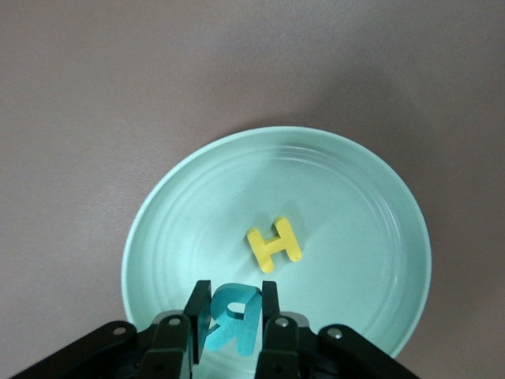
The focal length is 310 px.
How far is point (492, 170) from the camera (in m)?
0.223
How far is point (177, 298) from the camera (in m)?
0.215
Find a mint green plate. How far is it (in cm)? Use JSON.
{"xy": [360, 276], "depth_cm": 22.1}
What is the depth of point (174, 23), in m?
0.188
